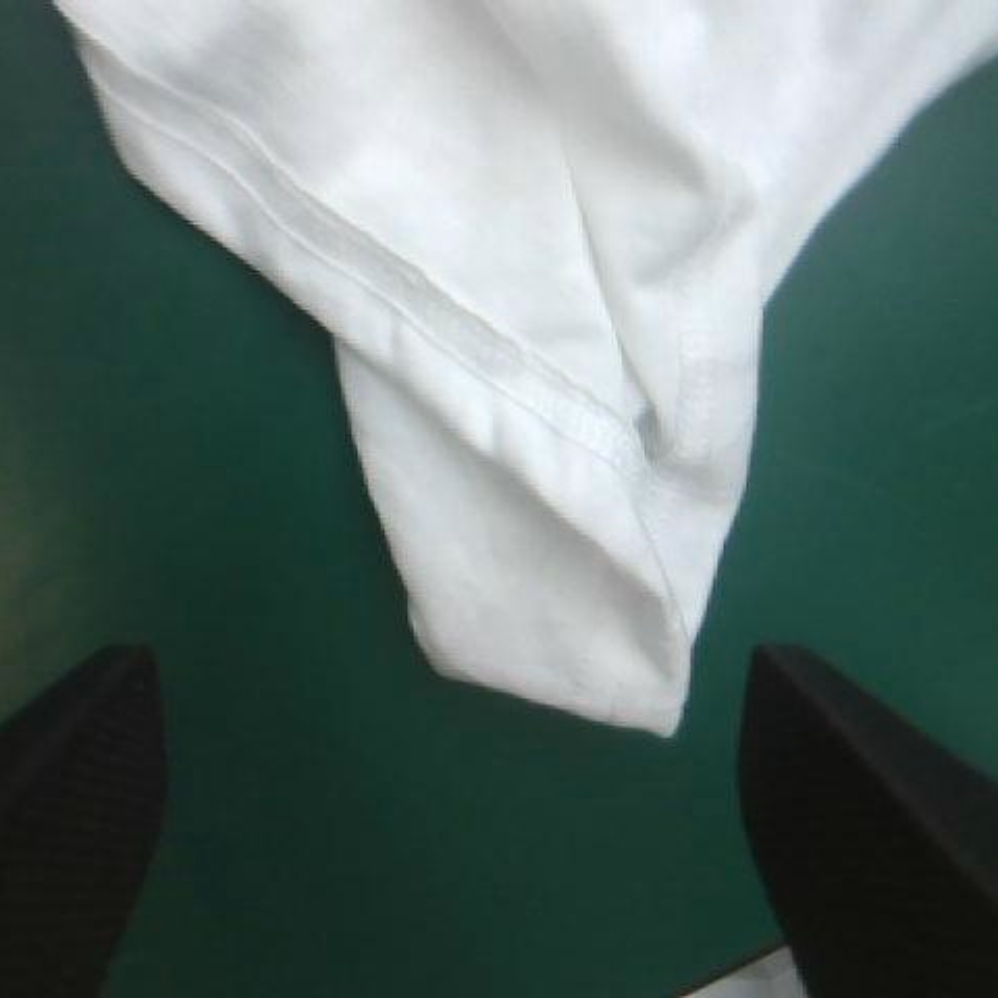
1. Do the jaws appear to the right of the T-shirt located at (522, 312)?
No
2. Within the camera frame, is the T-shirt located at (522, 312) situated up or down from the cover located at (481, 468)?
Up
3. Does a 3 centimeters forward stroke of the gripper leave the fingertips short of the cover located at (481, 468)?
Yes
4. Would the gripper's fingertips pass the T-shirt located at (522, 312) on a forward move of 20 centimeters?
Yes
